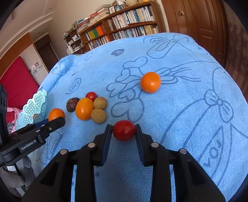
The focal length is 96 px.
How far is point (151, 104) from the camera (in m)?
0.15
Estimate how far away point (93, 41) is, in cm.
157.1
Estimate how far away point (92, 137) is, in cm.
14.7
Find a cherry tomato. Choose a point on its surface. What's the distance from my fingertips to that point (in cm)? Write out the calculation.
Where the fingertips would meet: at (124, 128), depth ≈ 12.9 cm
Cherry tomato: at (124, 130), depth ≈ 10.6 cm
Ahead = object depth - fingertip depth = 10.6 - 12.9 = -2.3 cm
Right of the fingertips ≈ 0.1 cm
Down from the fingertips ≈ -0.5 cm
Straight-line distance = sqrt(ahead^2 + right^2 + down^2) = sqrt((-2.3)^2 + 0.1^2 + (-0.5)^2) = 2.4 cm
